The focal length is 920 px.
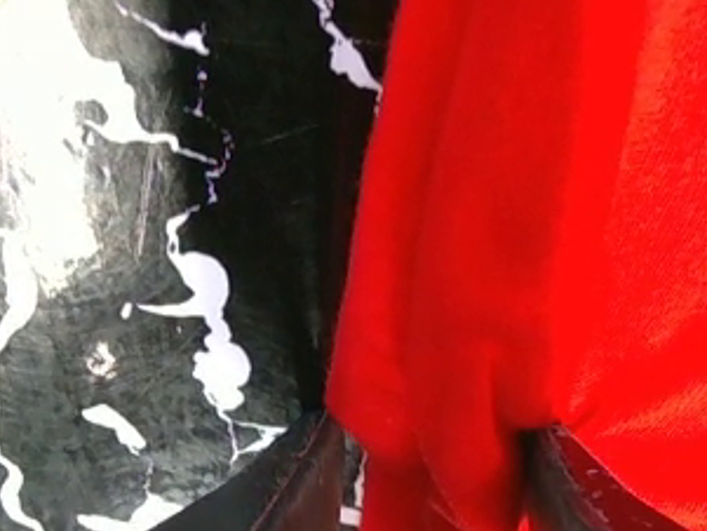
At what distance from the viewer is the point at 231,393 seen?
0.146m

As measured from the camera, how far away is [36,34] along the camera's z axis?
117 millimetres

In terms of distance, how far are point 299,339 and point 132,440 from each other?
0.032 metres

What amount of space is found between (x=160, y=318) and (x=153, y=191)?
0.067 feet

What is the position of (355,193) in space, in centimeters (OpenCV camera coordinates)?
(0.1, -1.0, 13.2)

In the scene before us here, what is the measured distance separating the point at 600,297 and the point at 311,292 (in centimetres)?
4.3

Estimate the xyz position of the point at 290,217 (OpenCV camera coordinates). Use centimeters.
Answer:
(-0.9, -0.7, 13.2)

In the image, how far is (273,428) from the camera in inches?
5.91

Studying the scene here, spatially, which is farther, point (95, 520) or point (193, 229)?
point (95, 520)

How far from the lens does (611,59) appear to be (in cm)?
11.8

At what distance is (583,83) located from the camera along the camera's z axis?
11.8 cm

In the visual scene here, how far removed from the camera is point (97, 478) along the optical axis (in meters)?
0.152

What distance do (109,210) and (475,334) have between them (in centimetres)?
5.3

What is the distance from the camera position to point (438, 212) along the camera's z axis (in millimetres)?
126

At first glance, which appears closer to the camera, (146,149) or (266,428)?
(146,149)

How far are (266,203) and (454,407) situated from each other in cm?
4.0

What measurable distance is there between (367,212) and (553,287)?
1.10 inches

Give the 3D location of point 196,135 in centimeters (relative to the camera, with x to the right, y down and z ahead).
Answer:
(-2.1, -1.7, 12.5)

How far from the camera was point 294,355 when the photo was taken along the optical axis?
14.4cm

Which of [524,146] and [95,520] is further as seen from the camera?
[95,520]

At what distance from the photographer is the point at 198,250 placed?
0.134 m
